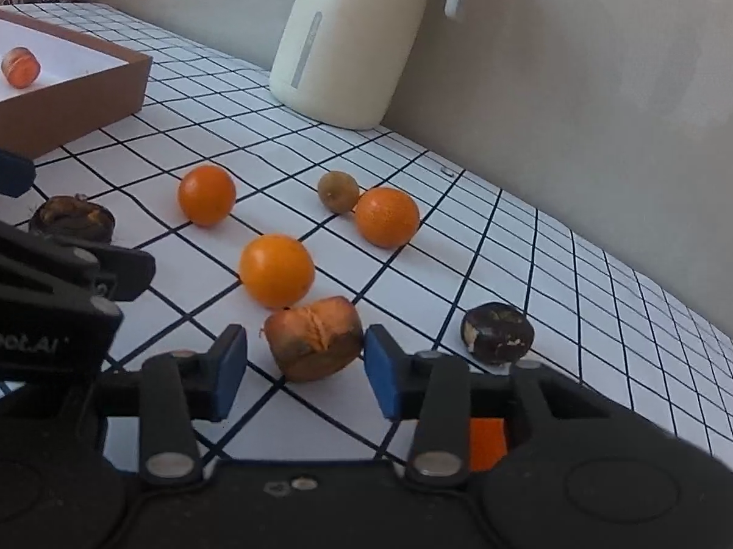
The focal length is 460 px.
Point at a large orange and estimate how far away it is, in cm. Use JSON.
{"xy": [277, 271], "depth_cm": 19.5}
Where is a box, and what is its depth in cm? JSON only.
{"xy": [91, 84], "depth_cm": 26.2}
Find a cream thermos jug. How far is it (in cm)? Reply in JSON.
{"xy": [355, 18], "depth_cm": 40.1}
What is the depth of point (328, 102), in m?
0.441
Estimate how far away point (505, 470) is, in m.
0.053
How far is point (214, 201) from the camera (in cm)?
23.3
